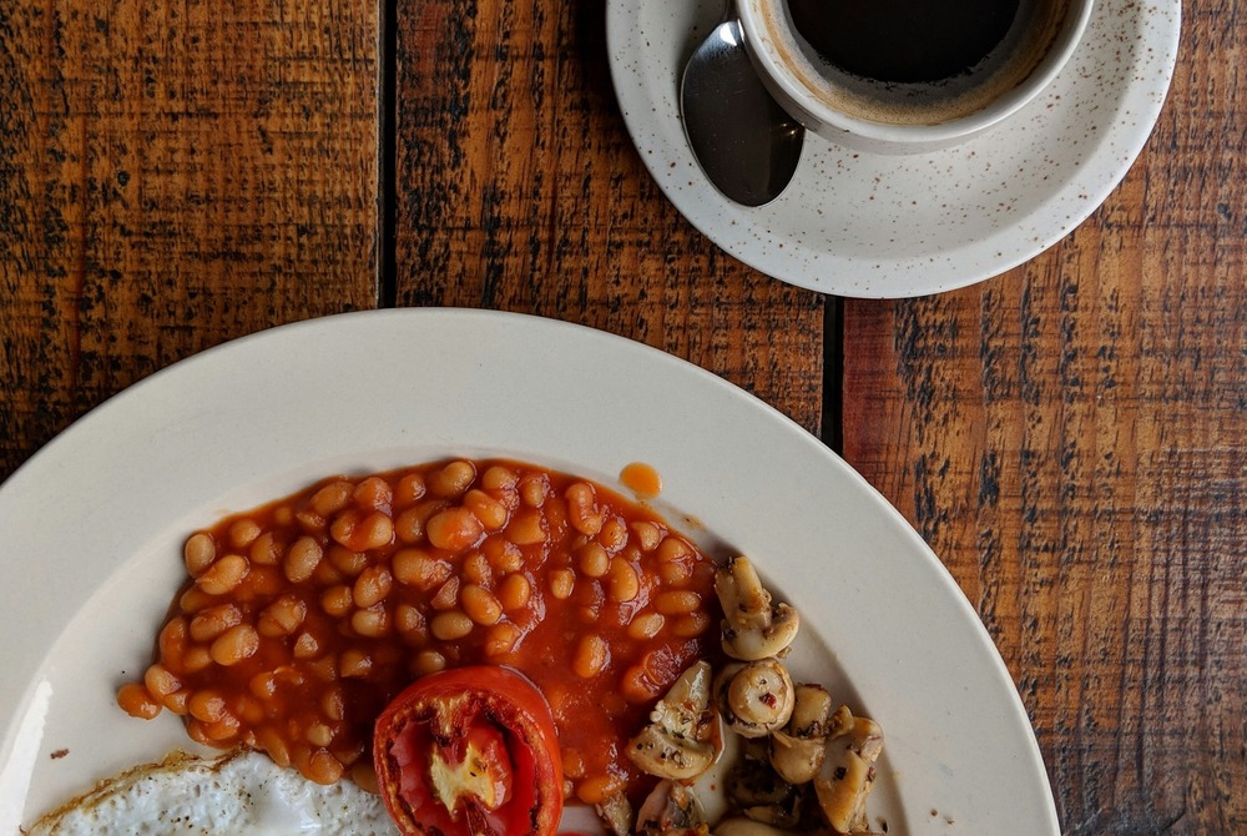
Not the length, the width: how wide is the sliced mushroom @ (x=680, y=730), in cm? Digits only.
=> 2.0
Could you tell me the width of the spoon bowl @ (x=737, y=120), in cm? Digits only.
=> 2.5
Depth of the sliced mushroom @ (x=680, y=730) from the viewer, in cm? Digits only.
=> 40.1
